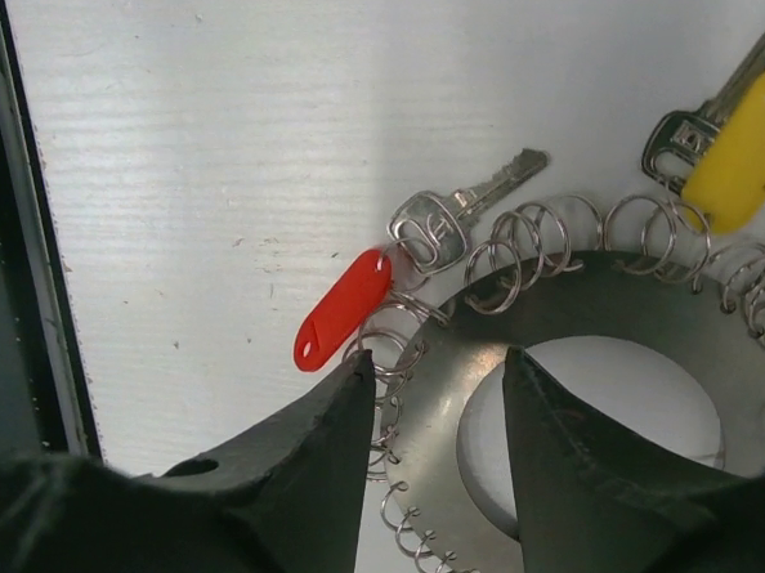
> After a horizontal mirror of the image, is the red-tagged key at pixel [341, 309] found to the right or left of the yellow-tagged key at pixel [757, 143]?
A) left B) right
B
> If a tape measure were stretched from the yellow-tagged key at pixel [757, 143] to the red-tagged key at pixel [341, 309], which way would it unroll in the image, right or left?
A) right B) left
B
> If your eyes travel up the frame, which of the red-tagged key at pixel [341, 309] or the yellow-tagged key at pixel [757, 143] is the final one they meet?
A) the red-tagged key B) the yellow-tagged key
B
